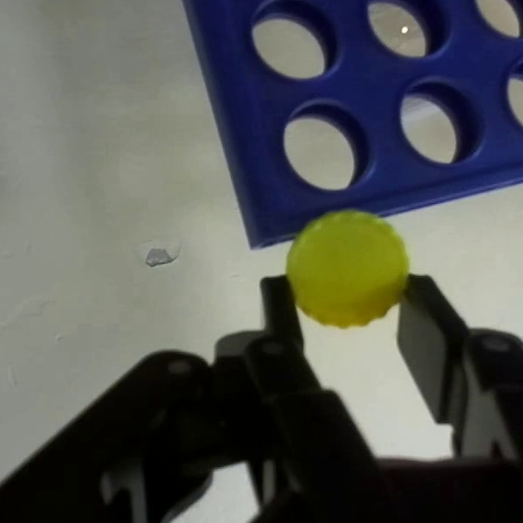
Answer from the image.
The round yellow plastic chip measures 31 mm across.
